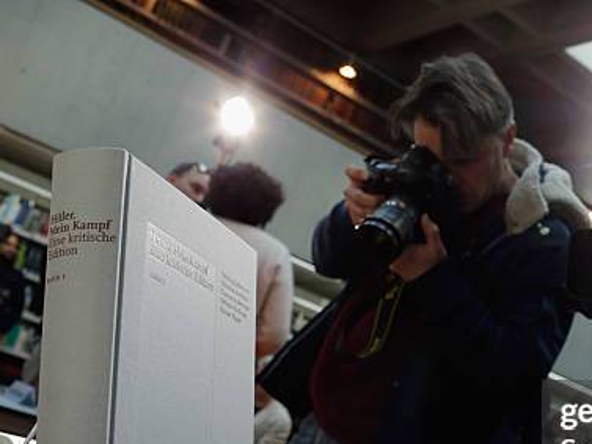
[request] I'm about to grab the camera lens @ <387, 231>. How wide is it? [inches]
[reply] About 3.3 inches across.
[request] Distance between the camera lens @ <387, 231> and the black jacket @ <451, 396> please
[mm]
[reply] approx 365 millimetres
